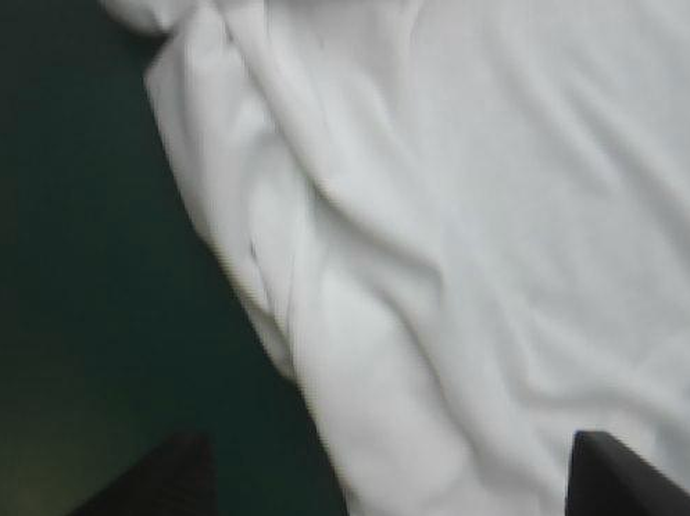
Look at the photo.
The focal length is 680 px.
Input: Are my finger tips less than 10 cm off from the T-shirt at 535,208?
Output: No
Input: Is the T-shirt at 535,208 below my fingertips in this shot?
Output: No
